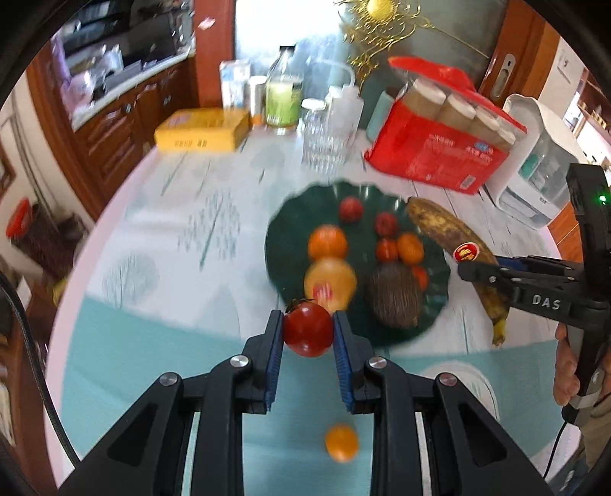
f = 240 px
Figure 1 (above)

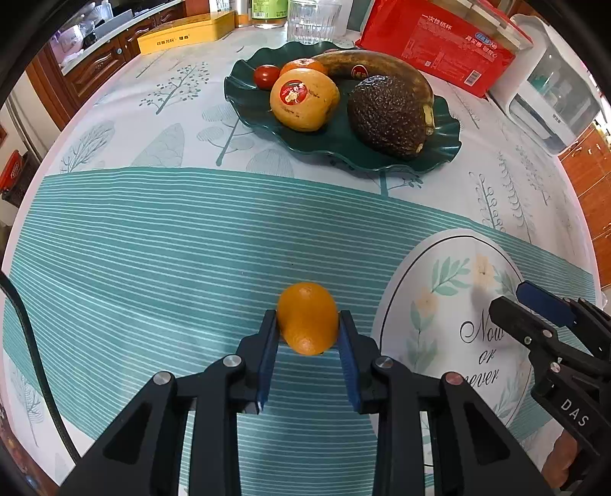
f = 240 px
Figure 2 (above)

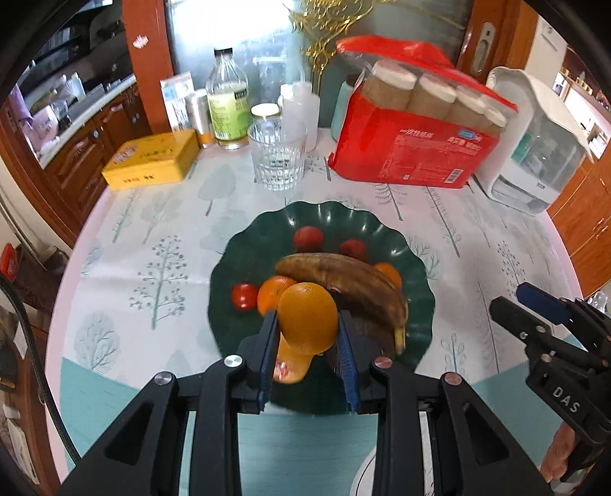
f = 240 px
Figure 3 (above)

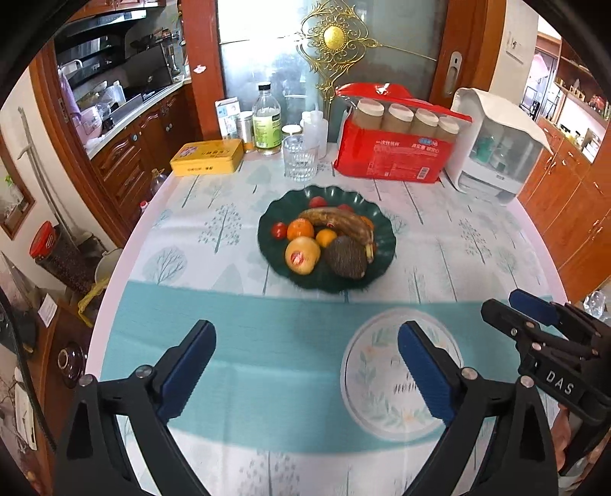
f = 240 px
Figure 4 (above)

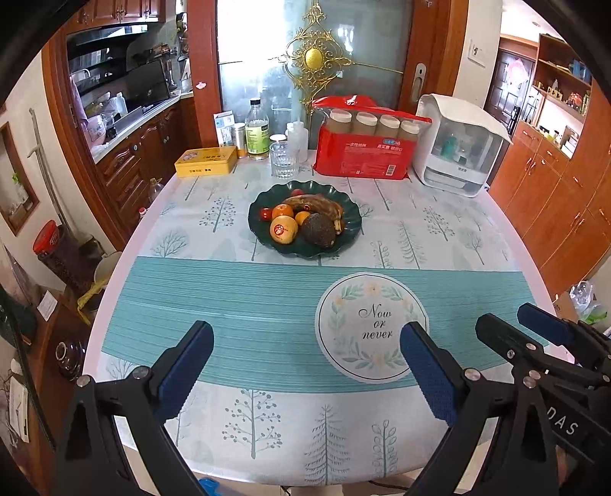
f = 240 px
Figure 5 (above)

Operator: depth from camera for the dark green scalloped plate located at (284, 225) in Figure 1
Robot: 28.9 centimetres
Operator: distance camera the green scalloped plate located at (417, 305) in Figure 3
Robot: 23.8 centimetres
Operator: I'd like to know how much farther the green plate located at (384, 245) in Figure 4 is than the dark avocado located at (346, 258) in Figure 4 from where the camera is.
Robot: 6.2 centimetres
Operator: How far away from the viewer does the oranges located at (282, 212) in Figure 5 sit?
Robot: 47.5 centimetres
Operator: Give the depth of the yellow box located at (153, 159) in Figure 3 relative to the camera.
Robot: 30.7 centimetres
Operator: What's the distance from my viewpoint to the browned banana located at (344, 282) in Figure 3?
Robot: 20.4 centimetres
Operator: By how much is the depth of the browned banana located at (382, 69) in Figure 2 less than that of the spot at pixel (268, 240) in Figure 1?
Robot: 12.1 centimetres
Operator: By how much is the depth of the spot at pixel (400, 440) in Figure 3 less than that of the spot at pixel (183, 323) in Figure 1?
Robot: 18.6 centimetres
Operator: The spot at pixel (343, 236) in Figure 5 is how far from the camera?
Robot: 47.4 centimetres
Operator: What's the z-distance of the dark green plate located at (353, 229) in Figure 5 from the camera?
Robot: 47.6 centimetres
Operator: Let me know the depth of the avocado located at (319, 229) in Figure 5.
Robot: 42.5 centimetres
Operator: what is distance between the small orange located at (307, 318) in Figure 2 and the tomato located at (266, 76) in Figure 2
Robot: 21.5 centimetres
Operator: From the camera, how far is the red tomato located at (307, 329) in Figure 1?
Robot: 10.7 centimetres
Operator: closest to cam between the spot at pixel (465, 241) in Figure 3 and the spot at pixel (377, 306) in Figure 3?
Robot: the spot at pixel (377, 306) in Figure 3
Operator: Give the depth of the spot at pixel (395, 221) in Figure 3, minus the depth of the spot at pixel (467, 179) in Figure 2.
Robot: 13.3 centimetres
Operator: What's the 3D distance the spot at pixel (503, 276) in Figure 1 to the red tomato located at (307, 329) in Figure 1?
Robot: 15.3 centimetres
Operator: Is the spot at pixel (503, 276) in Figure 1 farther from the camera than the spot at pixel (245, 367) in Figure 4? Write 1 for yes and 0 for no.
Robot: 0
